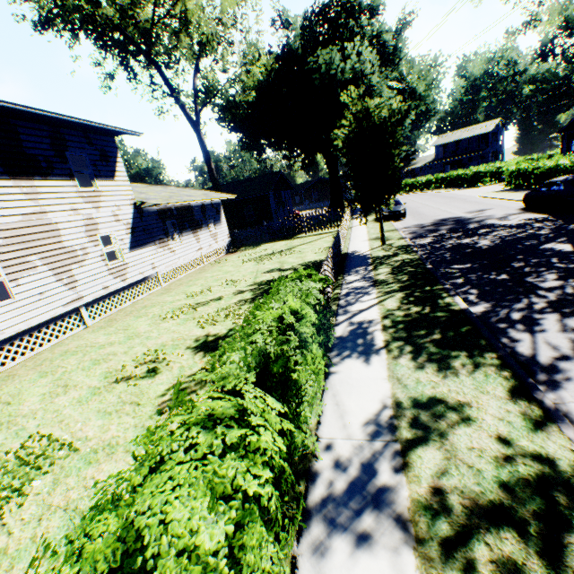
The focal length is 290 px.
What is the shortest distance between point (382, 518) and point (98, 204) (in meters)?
15.4

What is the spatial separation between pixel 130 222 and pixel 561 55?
100990 millimetres

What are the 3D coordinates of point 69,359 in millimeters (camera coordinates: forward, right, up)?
(9227, -6992, -2321)

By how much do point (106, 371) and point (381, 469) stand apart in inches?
294

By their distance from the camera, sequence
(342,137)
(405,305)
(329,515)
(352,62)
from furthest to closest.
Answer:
(352,62) > (342,137) > (405,305) > (329,515)

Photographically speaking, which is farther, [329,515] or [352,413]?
[352,413]

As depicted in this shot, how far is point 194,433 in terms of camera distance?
8.12 feet

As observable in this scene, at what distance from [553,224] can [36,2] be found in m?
38.1

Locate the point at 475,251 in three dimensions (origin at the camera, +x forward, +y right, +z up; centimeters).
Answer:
(1162, 764, 143)

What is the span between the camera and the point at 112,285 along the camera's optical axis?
13.4 metres

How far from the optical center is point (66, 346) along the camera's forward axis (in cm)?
1040

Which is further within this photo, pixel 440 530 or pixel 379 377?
pixel 379 377

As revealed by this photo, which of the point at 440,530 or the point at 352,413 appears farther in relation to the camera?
the point at 352,413

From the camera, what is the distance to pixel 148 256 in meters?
15.9

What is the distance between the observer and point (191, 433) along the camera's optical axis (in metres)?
2.47

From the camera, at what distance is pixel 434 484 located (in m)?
3.27

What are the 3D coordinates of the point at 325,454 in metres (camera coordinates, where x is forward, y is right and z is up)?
(3.94, 0.52, -2.30)

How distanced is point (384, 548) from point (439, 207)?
2855 cm

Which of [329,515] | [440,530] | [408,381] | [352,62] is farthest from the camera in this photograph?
[352,62]

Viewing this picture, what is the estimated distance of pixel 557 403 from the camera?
4.12 m

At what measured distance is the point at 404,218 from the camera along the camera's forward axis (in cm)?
2416

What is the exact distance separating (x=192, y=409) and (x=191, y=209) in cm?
1948

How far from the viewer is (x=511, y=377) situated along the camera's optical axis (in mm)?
4605
